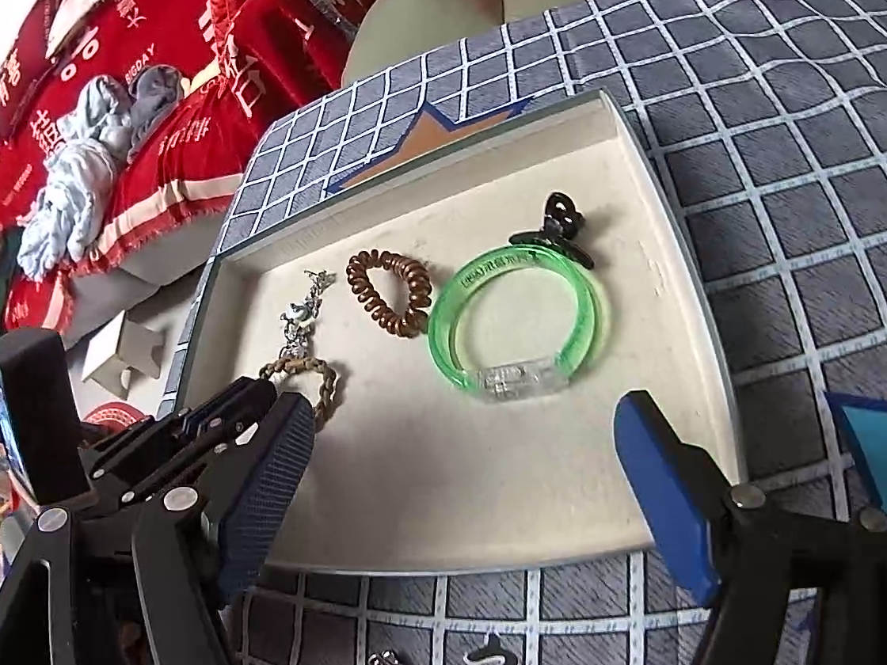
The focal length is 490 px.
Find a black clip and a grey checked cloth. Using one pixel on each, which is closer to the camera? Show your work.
Black clip: pixel (565, 221), depth ≈ 22.1 cm
Grey checked cloth: pixel (838, 245), depth ≈ 16.6 cm
Depths: 16.6 < 22.1
Closer to the camera: grey checked cloth
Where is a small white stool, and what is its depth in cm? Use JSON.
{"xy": [125, 346], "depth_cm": 132.1}
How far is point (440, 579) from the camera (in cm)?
17.3
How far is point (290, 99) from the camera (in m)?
0.863
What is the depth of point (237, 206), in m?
0.422
